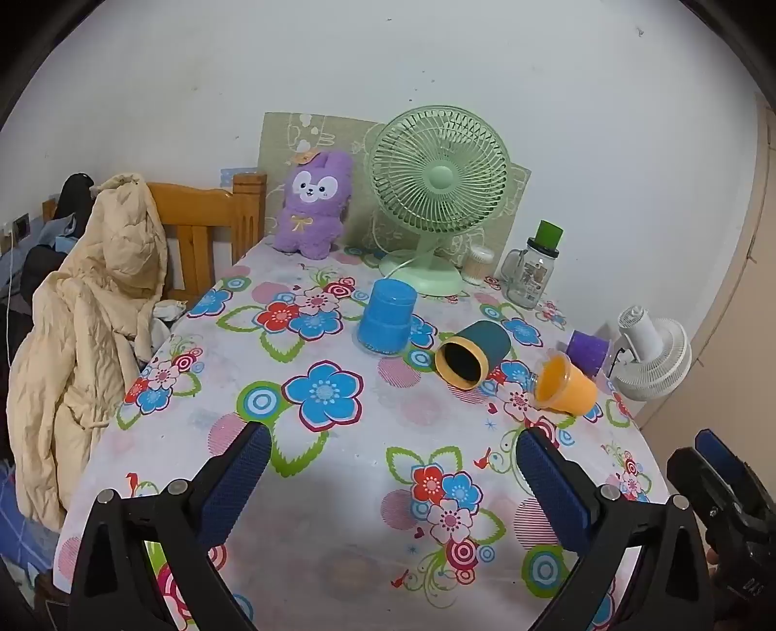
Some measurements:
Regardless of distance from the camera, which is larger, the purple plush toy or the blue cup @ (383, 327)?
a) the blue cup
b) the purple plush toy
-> b) the purple plush toy
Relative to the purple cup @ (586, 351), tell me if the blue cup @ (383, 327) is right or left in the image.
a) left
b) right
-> a) left
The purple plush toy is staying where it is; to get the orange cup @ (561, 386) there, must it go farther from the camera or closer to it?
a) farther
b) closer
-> a) farther
